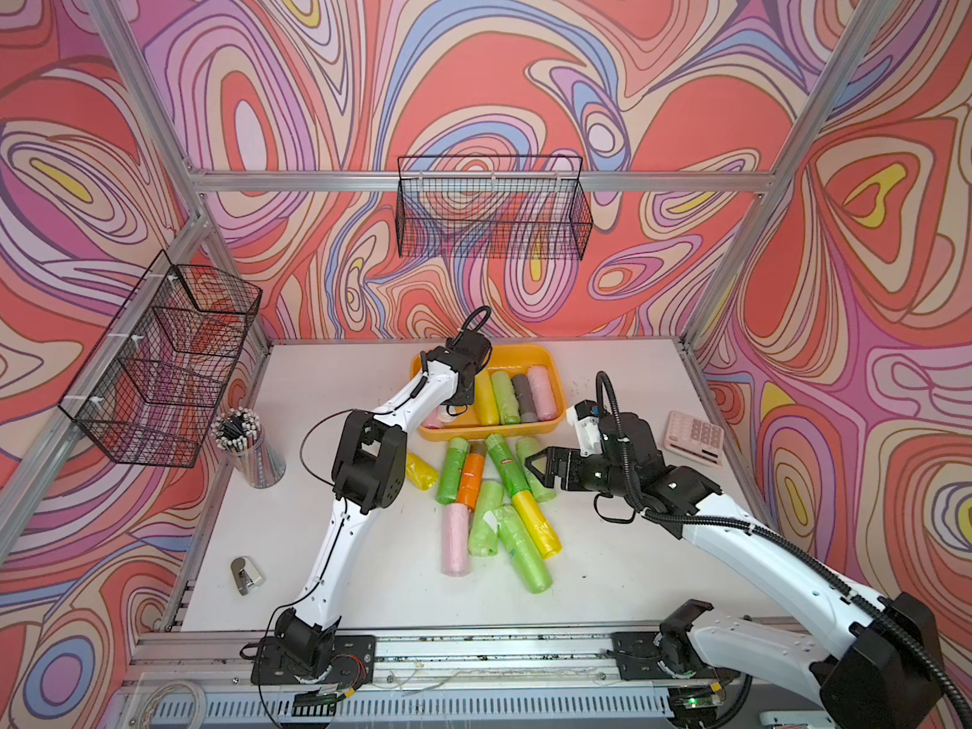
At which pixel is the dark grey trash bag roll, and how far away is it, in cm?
(526, 406), 104.1 cm
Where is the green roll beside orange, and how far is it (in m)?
(454, 465), 0.949 m
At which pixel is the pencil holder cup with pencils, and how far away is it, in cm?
(237, 431), 87.2 cm
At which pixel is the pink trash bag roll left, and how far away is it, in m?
(456, 517), 0.868 m
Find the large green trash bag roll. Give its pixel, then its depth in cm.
(529, 565), 81.4 cm
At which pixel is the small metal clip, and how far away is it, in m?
(242, 569), 0.820 m
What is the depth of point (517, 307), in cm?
118.5
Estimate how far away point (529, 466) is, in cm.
76.0
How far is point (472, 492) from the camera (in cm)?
90.9
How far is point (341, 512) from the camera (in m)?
0.640
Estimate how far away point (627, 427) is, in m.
0.592
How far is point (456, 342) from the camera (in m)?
0.872
